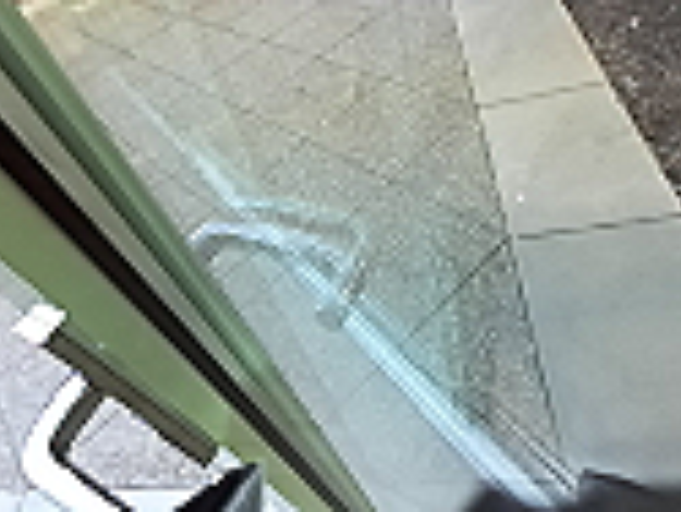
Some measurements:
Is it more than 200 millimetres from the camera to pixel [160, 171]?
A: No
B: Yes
B
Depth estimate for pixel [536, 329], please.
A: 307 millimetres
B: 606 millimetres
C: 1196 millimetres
C
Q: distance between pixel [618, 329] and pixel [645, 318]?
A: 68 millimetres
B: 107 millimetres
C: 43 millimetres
A
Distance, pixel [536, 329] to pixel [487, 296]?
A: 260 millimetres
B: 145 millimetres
B
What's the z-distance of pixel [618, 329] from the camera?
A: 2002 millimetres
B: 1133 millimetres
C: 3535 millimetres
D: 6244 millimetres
B
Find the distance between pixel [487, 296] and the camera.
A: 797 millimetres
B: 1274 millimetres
B
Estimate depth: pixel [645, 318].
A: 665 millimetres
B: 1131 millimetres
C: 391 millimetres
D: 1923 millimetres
B
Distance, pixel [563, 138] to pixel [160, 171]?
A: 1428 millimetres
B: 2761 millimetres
A
